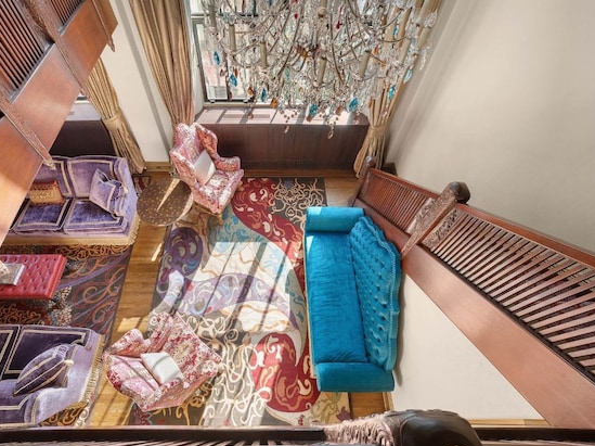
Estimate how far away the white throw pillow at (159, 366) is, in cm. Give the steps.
Edge pixels: (140, 355), (183, 378)
True size ≈ 39.4 cm
Size in pixels = √((183 − 140)² + (378 − 355)²) = 49 px
Focal length ≈ 300 px
Distance = focal length × true size / size in pixels = 300 × 39.4 / 49 = 241.2 cm
